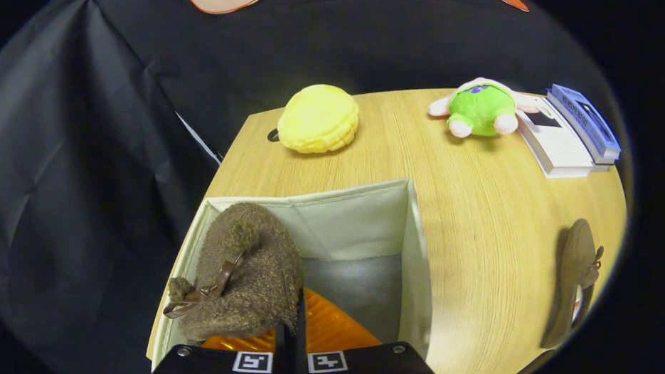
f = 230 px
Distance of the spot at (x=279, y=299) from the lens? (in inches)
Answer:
4.1
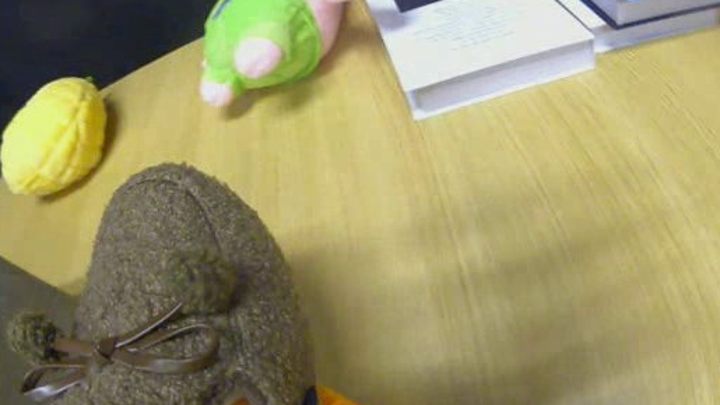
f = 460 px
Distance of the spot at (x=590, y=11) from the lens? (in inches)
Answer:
12.9
